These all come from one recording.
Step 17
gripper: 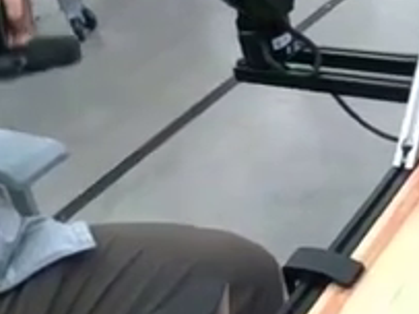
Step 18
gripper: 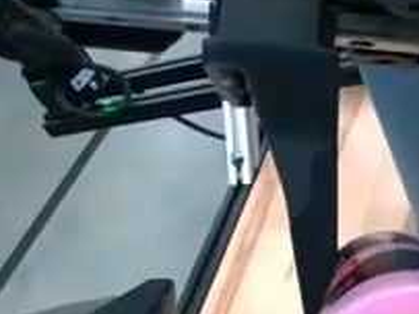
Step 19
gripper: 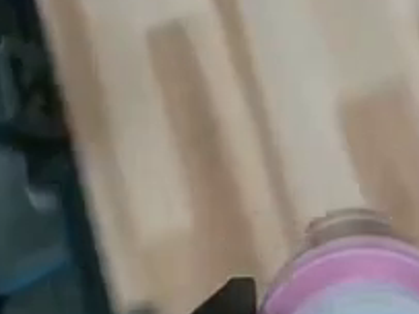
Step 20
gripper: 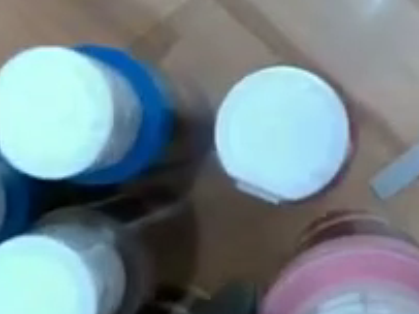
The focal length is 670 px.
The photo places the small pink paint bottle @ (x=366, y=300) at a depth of 0.08 metres.
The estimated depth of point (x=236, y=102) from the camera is 0.13 metres.
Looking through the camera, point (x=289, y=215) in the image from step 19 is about 0.34 metres away.
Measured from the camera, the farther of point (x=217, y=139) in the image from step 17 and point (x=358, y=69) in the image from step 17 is point (x=217, y=139) in the image from step 17.
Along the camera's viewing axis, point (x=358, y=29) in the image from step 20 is 0.23 metres out.
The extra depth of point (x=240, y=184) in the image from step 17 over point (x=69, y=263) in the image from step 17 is 1.17 metres.
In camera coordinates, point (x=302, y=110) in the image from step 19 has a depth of 0.35 metres.
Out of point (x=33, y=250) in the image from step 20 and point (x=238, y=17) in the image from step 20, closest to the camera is point (x=33, y=250) in the image from step 20.
